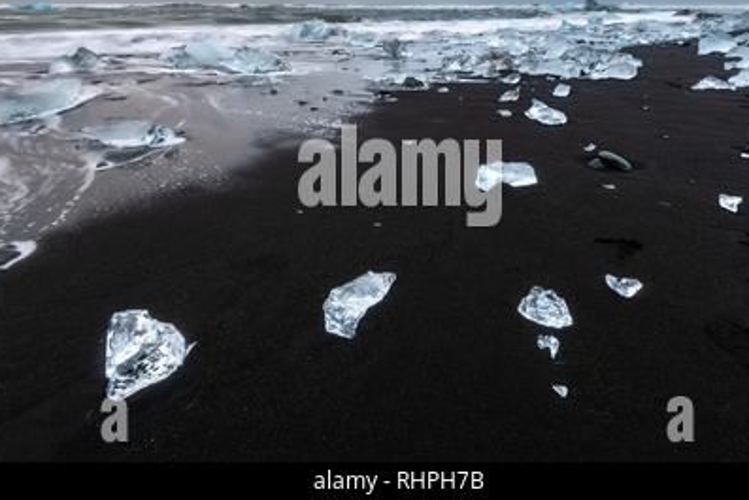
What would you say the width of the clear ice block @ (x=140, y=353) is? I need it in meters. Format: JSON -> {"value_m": 0.29}
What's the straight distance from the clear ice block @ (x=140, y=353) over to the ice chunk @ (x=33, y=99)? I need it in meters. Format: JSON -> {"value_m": 3.39}
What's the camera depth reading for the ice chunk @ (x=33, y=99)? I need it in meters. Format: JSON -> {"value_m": 3.79}
